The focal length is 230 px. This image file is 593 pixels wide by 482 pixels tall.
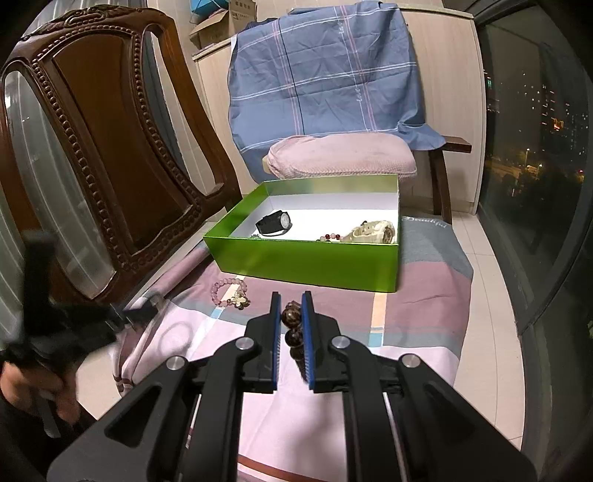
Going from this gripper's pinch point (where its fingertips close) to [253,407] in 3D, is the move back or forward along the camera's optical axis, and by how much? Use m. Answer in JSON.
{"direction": "forward", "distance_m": 0.047}

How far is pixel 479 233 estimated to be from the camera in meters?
0.875

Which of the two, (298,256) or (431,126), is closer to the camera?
(298,256)

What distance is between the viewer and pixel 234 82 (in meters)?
0.948

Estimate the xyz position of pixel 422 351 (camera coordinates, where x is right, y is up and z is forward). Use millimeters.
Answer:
(130, -110, 182)

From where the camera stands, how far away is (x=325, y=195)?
0.437 meters

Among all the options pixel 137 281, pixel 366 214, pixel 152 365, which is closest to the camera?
pixel 152 365

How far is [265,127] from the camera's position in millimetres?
1003

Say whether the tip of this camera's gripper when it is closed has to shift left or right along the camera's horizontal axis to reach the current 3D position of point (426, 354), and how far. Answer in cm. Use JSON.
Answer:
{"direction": "right", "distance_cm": 13.1}

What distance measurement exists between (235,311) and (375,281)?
0.184 m

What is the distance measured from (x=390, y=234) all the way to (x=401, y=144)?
401 millimetres

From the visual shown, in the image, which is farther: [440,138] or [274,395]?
[440,138]

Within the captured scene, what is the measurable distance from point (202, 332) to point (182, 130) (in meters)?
1.267

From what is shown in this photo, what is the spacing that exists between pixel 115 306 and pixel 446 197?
3.491ft

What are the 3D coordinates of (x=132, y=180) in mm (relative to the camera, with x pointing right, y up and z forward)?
(-249, 95, 280)

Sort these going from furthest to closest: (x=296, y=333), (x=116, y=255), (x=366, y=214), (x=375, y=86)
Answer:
(x=375, y=86)
(x=366, y=214)
(x=116, y=255)
(x=296, y=333)

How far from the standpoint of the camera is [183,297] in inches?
13.00

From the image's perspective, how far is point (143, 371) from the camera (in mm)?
221

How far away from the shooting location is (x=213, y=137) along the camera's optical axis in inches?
16.34

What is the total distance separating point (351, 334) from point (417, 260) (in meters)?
0.141

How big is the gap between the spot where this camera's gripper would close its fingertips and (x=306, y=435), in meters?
0.134

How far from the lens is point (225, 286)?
0.337 meters

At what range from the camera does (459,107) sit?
712 millimetres

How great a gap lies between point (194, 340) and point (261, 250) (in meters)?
0.152

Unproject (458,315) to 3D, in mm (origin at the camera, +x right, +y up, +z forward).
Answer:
(197, -88, 208)

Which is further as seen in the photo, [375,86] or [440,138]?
[375,86]

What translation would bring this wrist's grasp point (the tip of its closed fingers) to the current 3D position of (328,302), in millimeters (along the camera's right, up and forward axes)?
(42, -38, 139)
